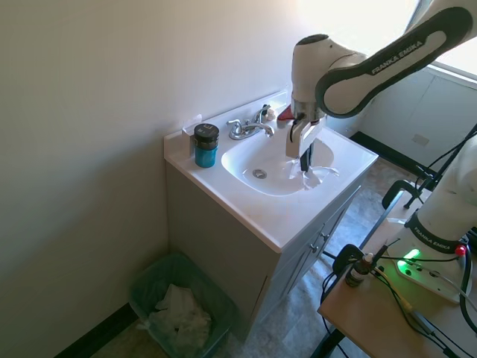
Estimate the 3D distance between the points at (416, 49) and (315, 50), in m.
0.191
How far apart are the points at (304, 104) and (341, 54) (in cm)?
12.7
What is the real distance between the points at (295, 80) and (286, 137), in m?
0.130
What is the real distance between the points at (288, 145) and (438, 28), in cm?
34.7
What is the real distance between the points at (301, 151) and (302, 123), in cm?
6.8
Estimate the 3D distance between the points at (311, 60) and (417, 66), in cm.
20.1
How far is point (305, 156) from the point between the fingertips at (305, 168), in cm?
5.5
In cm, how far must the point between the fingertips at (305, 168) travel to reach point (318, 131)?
11.2
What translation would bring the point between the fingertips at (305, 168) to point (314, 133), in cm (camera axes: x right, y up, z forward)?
0.6, 8.7, -7.4
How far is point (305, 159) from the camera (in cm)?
80.8
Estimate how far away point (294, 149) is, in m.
0.703
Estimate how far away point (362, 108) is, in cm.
56.7
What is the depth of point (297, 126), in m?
0.693
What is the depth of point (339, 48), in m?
0.617
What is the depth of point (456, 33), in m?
0.460
